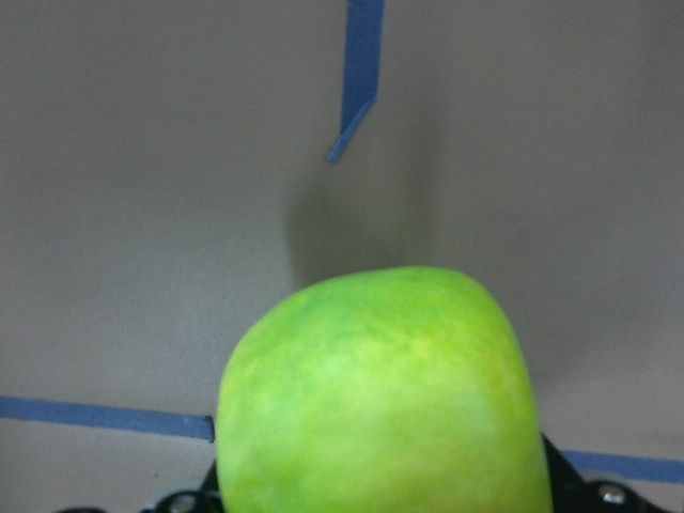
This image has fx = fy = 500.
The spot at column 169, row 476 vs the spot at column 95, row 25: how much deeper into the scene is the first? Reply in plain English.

0.050 metres behind.

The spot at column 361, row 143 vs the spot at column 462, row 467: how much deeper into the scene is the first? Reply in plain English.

0.045 metres behind.

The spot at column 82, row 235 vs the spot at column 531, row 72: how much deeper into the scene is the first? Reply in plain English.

0.028 metres behind.

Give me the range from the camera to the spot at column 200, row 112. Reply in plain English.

0.148 metres.

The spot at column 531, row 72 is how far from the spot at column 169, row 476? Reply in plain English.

Approximately 0.189 metres.

